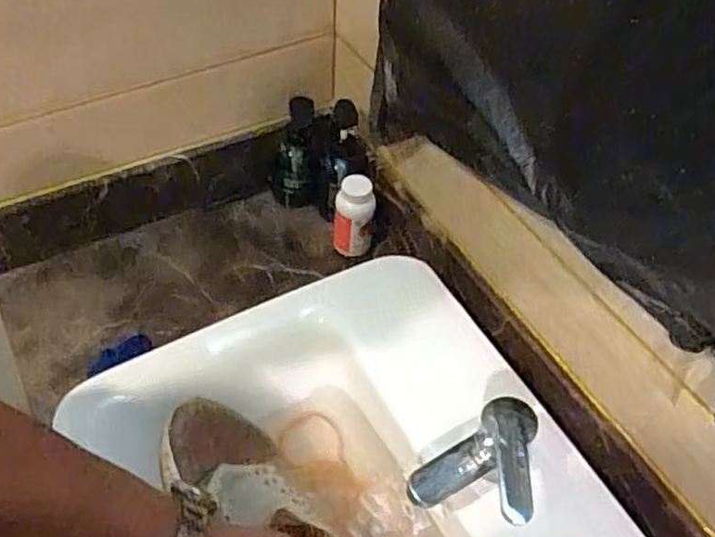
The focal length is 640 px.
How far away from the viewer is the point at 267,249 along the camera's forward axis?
3.203ft

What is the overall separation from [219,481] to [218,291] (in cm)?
35.4

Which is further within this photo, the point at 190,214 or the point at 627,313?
the point at 190,214

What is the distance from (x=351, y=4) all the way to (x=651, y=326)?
83.1 cm

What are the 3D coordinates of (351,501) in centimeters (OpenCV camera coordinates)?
(-0.6, 25.2, 69.2)

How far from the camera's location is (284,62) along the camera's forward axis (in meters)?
0.987

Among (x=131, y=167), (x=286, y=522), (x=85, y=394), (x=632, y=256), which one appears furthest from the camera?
(x=131, y=167)

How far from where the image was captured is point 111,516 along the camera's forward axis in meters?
0.419

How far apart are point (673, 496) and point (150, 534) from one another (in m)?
0.505

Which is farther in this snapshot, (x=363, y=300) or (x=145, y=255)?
(x=145, y=255)

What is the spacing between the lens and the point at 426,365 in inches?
28.92

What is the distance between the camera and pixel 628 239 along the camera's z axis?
1.595 ft

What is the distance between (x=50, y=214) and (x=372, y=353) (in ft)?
1.669

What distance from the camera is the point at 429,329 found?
2.458ft

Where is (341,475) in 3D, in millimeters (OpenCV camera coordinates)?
(-18, 229, 707)

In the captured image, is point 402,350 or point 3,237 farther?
point 3,237

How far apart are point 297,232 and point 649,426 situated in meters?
0.559

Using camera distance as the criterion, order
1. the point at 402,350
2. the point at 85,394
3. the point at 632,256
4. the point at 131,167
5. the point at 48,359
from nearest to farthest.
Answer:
the point at 632,256 < the point at 85,394 < the point at 402,350 < the point at 48,359 < the point at 131,167

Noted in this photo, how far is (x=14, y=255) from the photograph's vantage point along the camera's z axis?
90.0 centimetres

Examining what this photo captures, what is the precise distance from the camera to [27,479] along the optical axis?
398 millimetres

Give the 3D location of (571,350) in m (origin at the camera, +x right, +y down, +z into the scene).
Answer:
(0.238, 0.091, 0.718)

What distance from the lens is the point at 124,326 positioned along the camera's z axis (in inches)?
34.18

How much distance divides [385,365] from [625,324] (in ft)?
0.854
